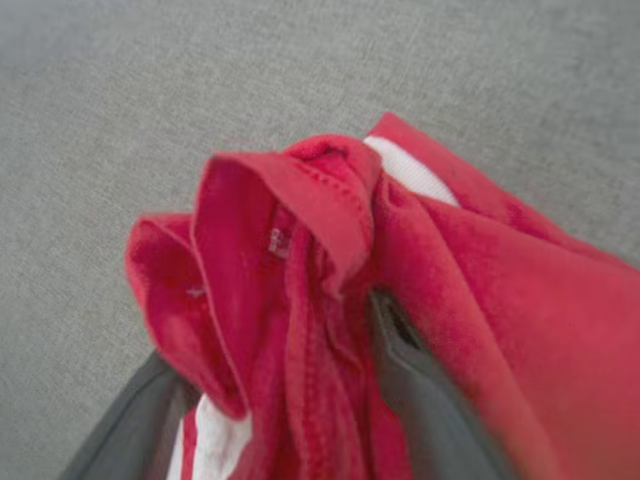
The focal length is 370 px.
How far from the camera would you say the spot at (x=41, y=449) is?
16.0 centimetres.
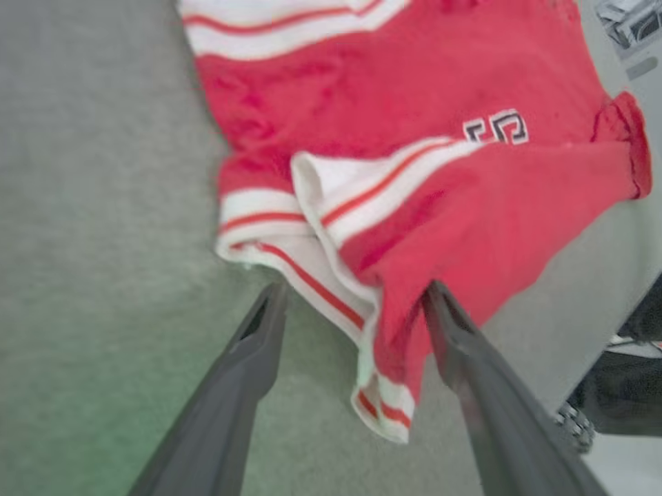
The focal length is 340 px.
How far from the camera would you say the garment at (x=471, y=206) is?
14.6 centimetres.
